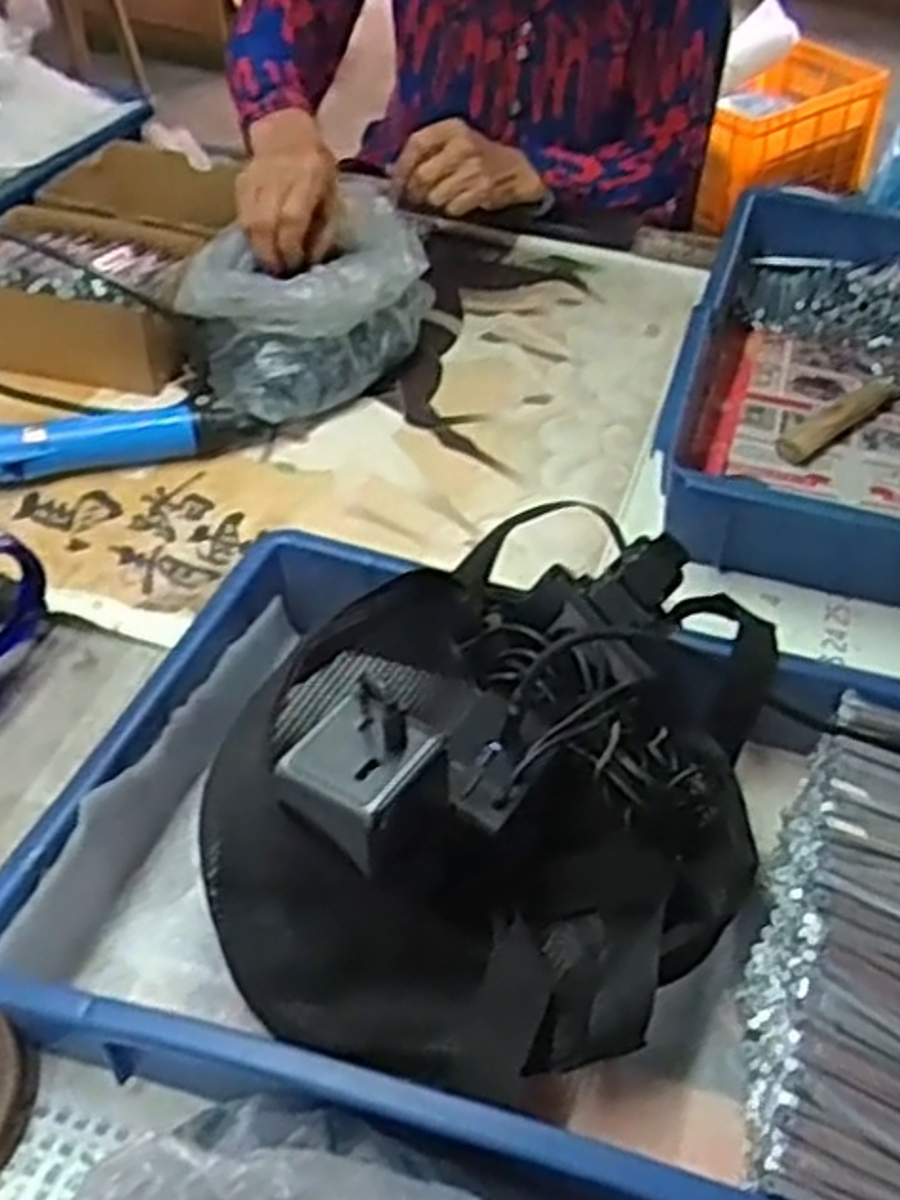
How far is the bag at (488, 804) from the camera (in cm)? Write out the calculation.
Opposite edges: (507, 519), (507, 1104)
True size ≈ 27.2 cm
Size in pixels = 1104 - 519 = 585 px
Focal length ≈ 1180 px
Distance = focal length × true size / size in pixels = 1180 × 27.2 / 585 = 54.9 cm
